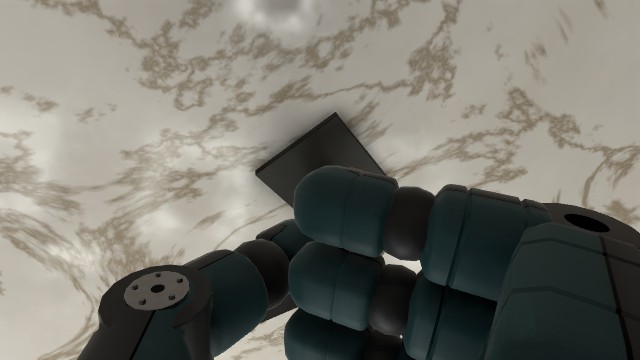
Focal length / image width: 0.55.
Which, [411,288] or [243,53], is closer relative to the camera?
[411,288]

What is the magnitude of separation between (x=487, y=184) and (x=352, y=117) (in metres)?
0.27

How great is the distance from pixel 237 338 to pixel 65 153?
44.5 cm

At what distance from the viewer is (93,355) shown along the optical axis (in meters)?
0.09

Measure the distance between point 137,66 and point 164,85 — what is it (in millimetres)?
33

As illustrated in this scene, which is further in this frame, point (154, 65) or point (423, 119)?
point (423, 119)

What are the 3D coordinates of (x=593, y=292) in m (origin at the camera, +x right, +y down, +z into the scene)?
(0.046, 0.019, 0.061)

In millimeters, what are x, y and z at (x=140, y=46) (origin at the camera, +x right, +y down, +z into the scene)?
(-193, -144, 389)

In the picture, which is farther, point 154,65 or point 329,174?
point 154,65

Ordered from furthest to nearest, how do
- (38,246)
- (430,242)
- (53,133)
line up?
1. (38,246)
2. (53,133)
3. (430,242)

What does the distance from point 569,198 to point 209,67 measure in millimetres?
627

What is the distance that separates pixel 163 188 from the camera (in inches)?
19.71

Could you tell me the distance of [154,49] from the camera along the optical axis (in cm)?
39.3

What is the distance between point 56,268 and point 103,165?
22.3 centimetres

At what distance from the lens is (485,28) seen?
0.43 m

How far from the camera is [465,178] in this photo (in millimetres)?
570

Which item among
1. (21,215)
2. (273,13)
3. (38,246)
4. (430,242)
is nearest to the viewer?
(430,242)

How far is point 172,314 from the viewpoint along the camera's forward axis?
0.10 metres

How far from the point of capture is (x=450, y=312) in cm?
10.1

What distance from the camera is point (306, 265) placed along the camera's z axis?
0.388 feet

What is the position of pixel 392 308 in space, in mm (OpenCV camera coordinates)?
(22, 39, 109)

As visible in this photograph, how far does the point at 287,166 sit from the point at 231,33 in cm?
18.1

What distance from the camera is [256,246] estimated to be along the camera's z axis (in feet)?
0.47
